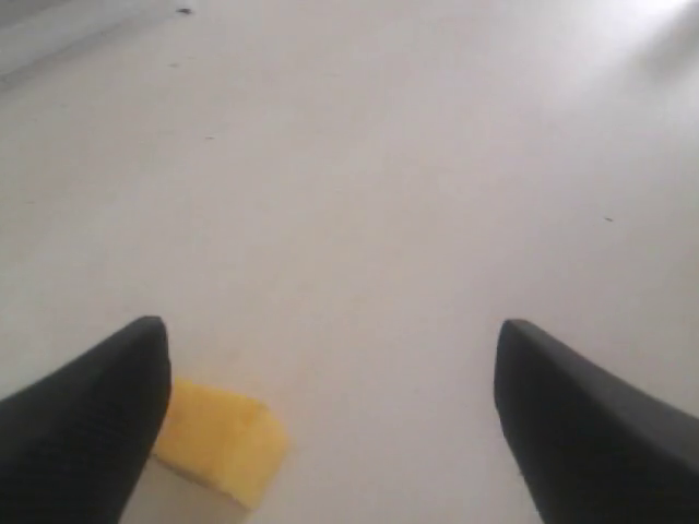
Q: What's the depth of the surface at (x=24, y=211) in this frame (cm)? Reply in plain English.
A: Depth: 29.2 cm.
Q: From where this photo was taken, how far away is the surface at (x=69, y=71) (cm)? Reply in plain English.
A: About 33.5 cm.
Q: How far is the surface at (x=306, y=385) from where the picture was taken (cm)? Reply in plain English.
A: 26.5 cm from the camera.
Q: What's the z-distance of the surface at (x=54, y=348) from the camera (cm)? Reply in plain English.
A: The camera is 25.9 cm from the surface at (x=54, y=348).
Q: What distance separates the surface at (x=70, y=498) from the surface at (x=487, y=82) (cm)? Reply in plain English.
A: 36.9 cm or so.
